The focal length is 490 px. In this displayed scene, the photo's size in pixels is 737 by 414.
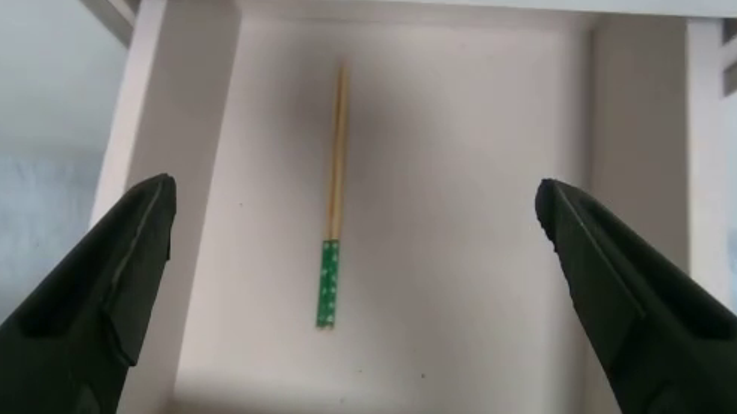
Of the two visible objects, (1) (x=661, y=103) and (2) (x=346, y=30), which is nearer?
(1) (x=661, y=103)

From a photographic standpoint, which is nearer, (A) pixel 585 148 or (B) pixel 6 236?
(A) pixel 585 148

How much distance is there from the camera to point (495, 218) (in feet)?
1.377

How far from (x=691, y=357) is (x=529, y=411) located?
345mm

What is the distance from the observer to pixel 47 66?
39.5 centimetres

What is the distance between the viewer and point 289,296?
15.98 inches

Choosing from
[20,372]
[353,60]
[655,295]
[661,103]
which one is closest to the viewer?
[20,372]

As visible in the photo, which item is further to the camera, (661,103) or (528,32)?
(528,32)

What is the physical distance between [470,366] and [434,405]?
0.136ft

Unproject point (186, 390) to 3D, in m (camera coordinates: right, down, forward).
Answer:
(-0.153, 0.154, 0.396)

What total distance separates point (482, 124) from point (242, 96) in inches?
8.59

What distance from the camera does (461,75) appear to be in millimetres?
454

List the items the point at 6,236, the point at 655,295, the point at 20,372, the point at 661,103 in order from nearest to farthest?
1. the point at 20,372
2. the point at 655,295
3. the point at 661,103
4. the point at 6,236

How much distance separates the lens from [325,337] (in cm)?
39.9

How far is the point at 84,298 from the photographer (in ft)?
0.260

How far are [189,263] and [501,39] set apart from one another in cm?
34.6

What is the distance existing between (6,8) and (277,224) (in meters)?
0.253

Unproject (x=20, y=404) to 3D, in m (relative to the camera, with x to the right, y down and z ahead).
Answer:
(-0.047, 0.027, 0.061)

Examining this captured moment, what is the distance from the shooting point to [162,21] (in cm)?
31.5

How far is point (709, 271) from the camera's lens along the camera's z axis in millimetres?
276

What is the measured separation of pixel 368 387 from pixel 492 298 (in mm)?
123

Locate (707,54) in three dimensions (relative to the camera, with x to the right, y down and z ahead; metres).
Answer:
(0.197, -0.089, 0.302)

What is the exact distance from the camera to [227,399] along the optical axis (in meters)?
0.393
